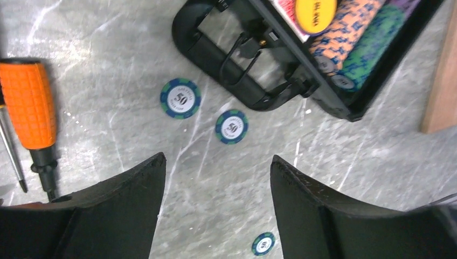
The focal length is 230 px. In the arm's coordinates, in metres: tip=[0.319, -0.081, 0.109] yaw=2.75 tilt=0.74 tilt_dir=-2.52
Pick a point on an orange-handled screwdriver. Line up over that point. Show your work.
Orange-handled screwdriver: pixel (24, 81)
Going straight down, the gripper lands at: (179, 124)
Error right in the image ≈ -0.110 m
Error up in the image ≈ 0.047 m
Image right, in the arm's axes = (cos(yaw), sin(yaw)) = (cos(2.75), sin(2.75)) = (-0.924, 0.382)
Image up, in the arm's axes = (-sin(yaw), cos(yaw)) = (-0.382, -0.924)
Move = error right · image right + error up · image up = -0.110 · (-0.924, 0.382) + 0.047 · (-0.382, -0.924) = (0.084, -0.085) m
Target = tip + move = (0.319, -0.081) + (0.084, -0.085) = (0.403, -0.166) m
Distance to move = √(0.084² + (-0.085)²) = 0.120 m
Lined up already (within 0.02 m)? 0.120 ≥ 0.02, so no
